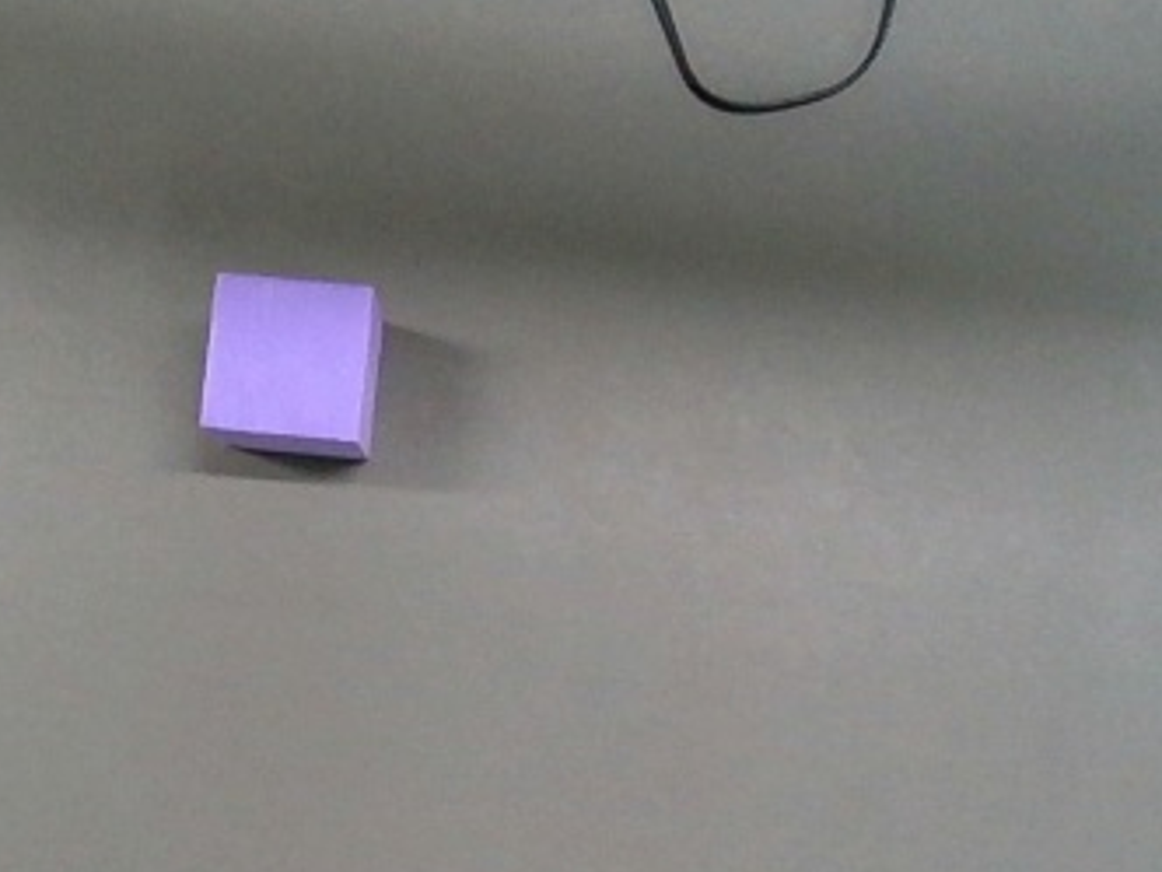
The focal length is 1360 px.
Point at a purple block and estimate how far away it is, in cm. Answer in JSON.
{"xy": [288, 386], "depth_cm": 52.2}
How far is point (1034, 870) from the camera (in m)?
0.577
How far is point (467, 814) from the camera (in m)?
0.578
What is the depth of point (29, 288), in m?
0.579
